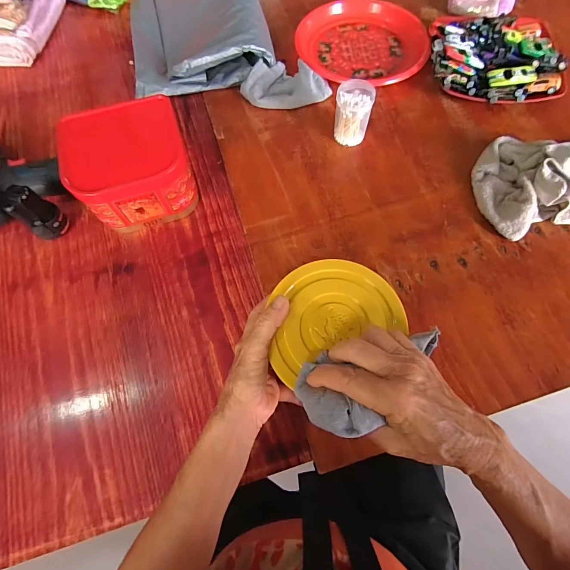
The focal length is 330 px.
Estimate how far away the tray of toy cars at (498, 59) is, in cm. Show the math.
Edges: (430, 59), (566, 59)
Physical size ≈ 22.5 cm
Size in the image = 566 − 430 = 136 px
Distance from the camera = focal length × physical size / size in the image = 330 × 22.5 / 136 = 54.6 cm
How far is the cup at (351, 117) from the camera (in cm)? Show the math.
Edges: (358, 79), (347, 146)
Physical size ≈ 10.3 cm
Size in the image = √((358 − 347)² + (146 − 79)²) = 68 px
Distance from the camera = focal length × physical size / size in the image = 330 × 10.3 / 68 = 50.0 cm
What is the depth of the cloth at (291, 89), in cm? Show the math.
Edges: (240, 89), (332, 91)
Physical size ≈ 15.5 cm
Size in the image = √((332 − 240)² + (91 − 89)²) = 92 px
Distance from the camera = focal length × physical size / size in the image = 330 × 15.5 / 92 = 55.6 cm
